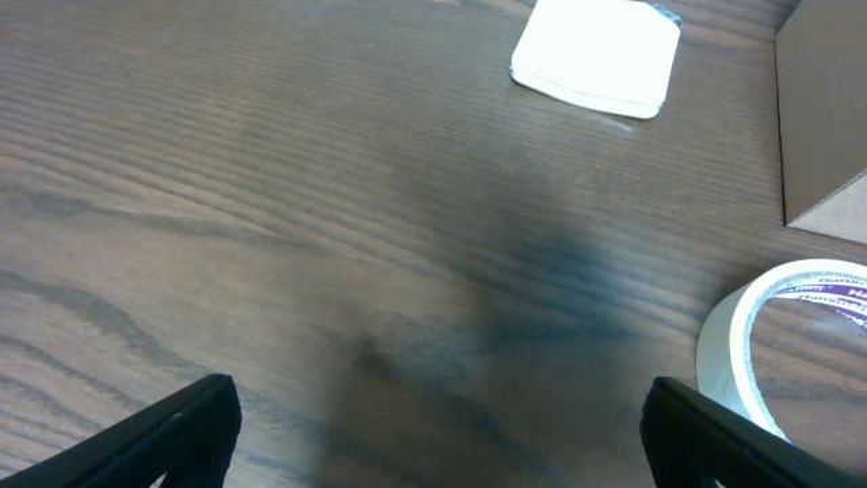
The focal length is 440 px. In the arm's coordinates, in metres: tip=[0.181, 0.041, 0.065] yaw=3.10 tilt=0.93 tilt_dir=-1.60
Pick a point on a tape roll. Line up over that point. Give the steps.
Tape roll: at (827, 282)
Where the gripper would land: (435, 430)
Error right in the picture ~ 0.152 m
Error up in the picture ~ 0.052 m
Picture right, in the arm's axes = (cos(yaw), sin(yaw)) = (cos(3.10), sin(3.10)) = (-0.999, 0.042)
Picture up, in the arm's axes = (-sin(yaw), cos(yaw)) = (-0.042, -0.999)
Move = error right * picture right + error up * picture up = 0.152 * (-0.999, 0.042) + 0.052 * (-0.042, -0.999) = (-0.154, -0.046) m
New position = tip + move = (0.181, 0.041) + (-0.154, -0.046) = (0.027, -0.005) m
Length of the move = sqrt((-0.154)**2 + (-0.046)**2) = 0.161 m
Already lined up (within 0.02 m)? 0.161 >= 0.02, so no
